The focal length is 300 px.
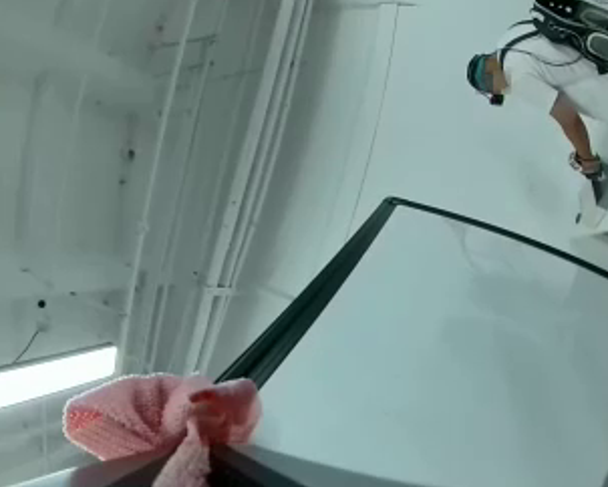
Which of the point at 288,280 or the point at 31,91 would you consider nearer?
the point at 31,91

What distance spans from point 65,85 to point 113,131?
19.75 inches

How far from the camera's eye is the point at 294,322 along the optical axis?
0.194 meters

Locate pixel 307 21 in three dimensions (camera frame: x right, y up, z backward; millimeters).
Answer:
(122, 1609, -2082)

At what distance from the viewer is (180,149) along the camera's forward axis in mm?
2071

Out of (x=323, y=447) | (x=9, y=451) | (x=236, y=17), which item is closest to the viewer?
(x=323, y=447)

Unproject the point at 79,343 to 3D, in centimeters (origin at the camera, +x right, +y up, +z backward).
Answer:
(-175.9, -79.0, -188.4)

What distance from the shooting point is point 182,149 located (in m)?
2.068

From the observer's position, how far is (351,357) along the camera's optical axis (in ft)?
0.560

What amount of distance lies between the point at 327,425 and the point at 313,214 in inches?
88.63

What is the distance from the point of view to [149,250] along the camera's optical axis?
2.187m

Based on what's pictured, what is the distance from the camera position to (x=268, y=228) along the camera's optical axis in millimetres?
2469

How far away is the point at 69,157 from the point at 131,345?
62.33 inches

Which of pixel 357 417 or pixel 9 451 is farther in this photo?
pixel 9 451

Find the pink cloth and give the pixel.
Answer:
(141, 419)

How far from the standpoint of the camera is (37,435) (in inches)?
55.60

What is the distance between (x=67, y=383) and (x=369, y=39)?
305.1 cm

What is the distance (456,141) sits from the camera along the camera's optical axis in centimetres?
210.5
